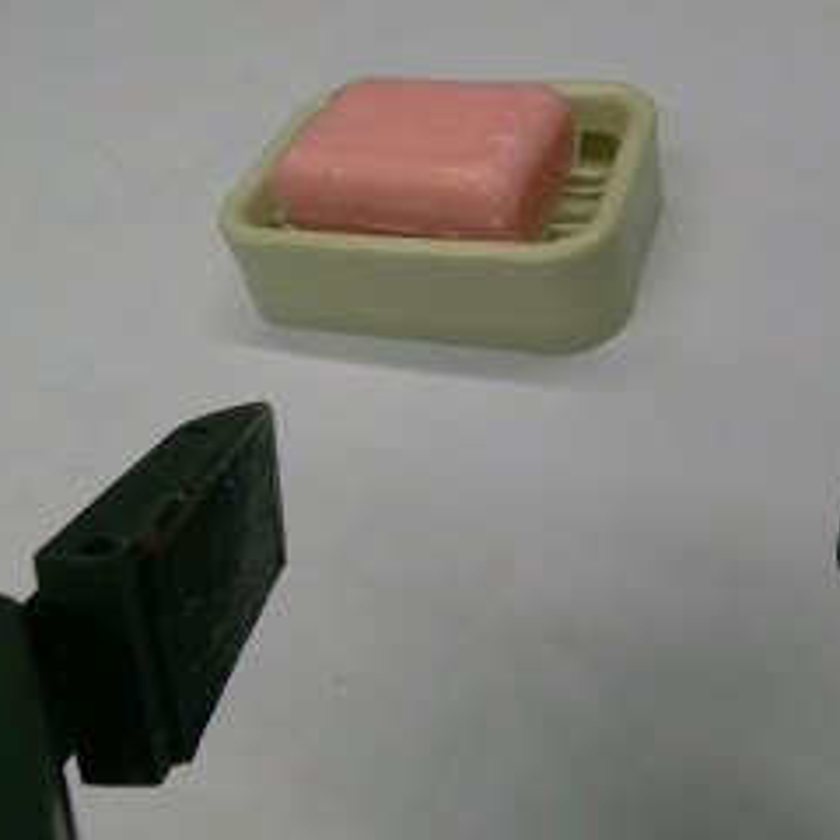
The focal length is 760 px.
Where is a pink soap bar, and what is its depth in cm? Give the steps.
Location: (421, 159)
Opposite edges: (282, 155), (572, 163)
Span in the image = √((572 − 282)² + (163 − 155)²) = 290 px
True span ≈ 8.2 cm
Depth = focal length × true span ÷ span in the image = 760 × 8.2 ÷ 290 = 21.5 cm
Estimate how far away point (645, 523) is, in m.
0.174
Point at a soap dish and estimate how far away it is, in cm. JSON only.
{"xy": [509, 295], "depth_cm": 19.8}
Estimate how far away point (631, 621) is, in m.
0.161
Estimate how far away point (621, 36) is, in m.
0.316
